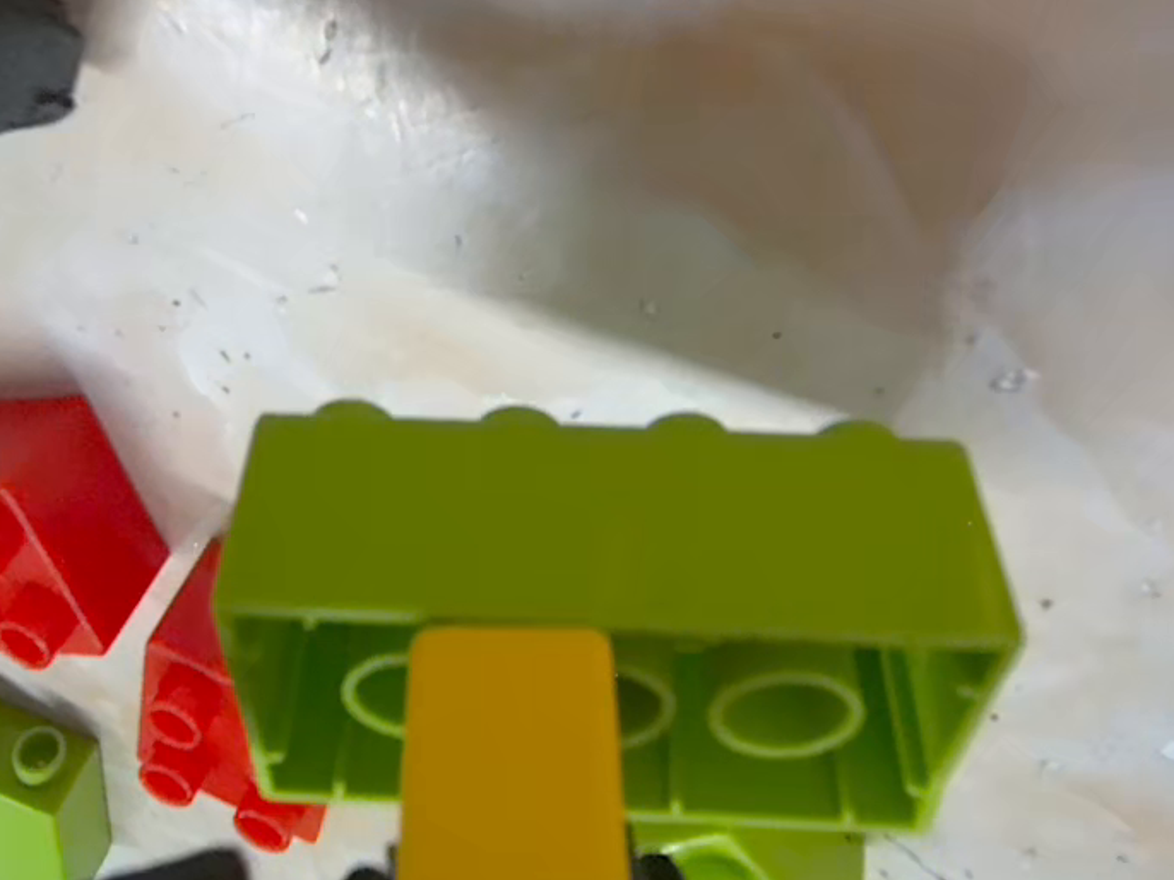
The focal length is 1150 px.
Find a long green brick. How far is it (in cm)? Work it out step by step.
Position in the image: (781, 572)
Opposite edges: (216, 600), (1021, 633)
Apparent span = √((1021 − 216)² + (633 − 600)²) = 806 px
Actual span ≈ 6.4 cm
Distance from the camera = focal length × actual span / apparent span = 1150 × 6.4 / 806 = 9.1 cm
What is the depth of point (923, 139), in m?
0.112
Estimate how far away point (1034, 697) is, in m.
0.145
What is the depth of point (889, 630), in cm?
9.0
